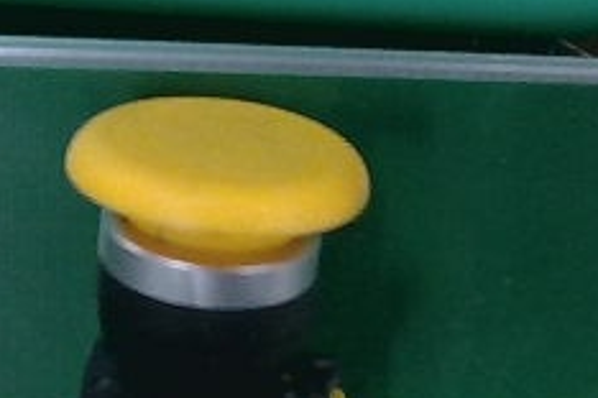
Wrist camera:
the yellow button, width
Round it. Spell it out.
four centimetres
